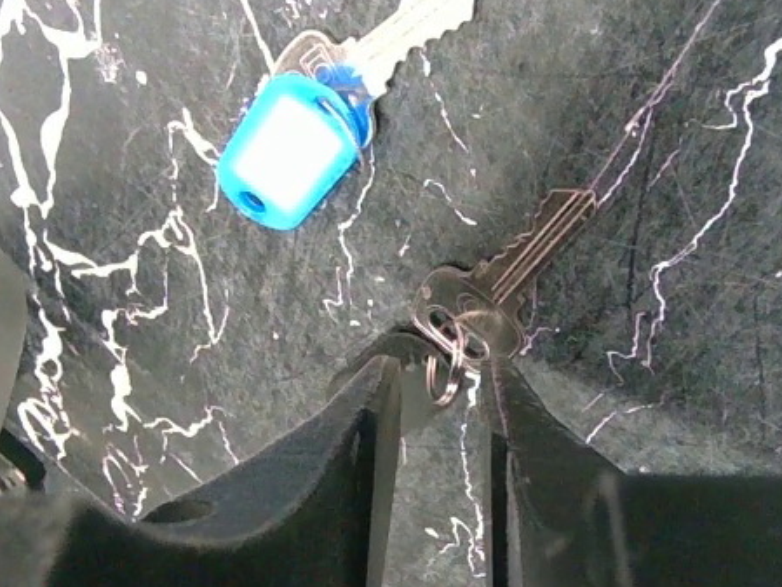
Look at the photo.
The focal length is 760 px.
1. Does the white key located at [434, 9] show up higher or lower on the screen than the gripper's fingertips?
Higher.
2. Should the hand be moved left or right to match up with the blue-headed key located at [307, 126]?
Left.
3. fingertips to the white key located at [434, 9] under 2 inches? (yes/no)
No.
